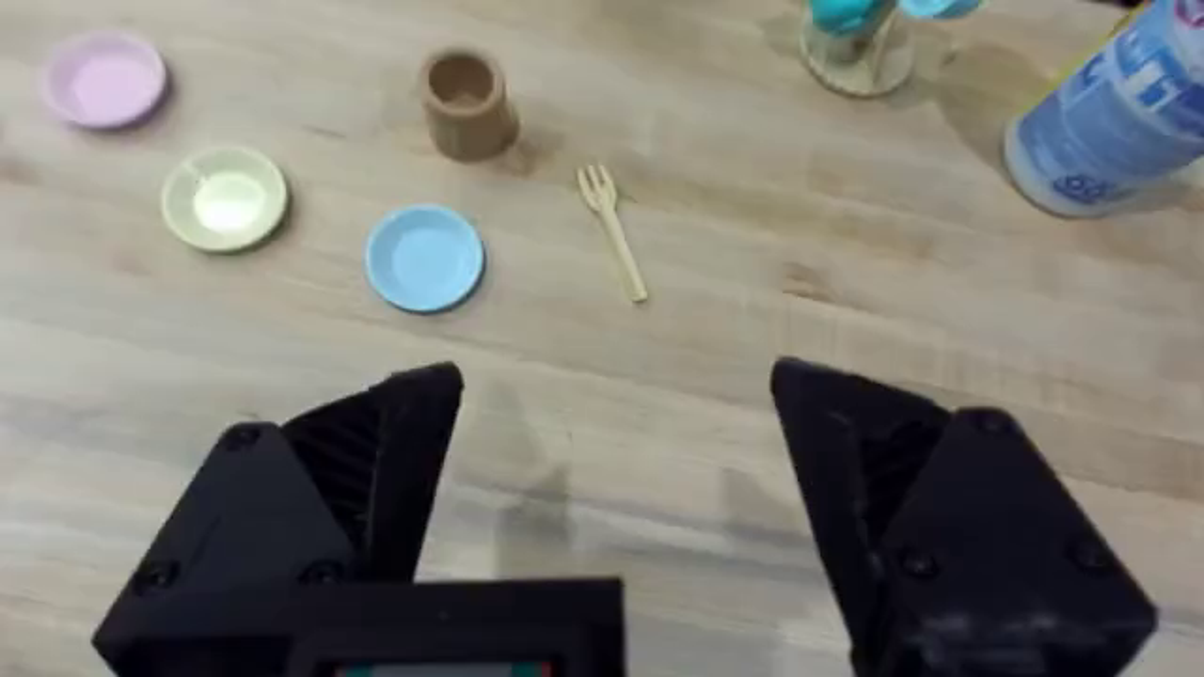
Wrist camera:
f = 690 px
The physical width of the yellow plate @ [222, 188] comes out to 8cm.
The Euclidean distance from the pink plate @ [106, 72] to the fork @ [599, 194] measures 36cm.
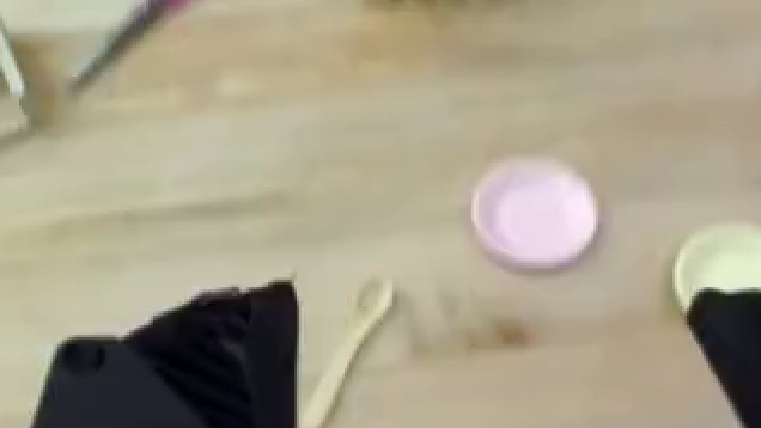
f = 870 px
The physical width of the pink plate @ [532, 202] comes out to 8cm.
The Euclidean distance from the pink plate @ [532, 202] to the spoon @ [379, 295] measures 12cm.
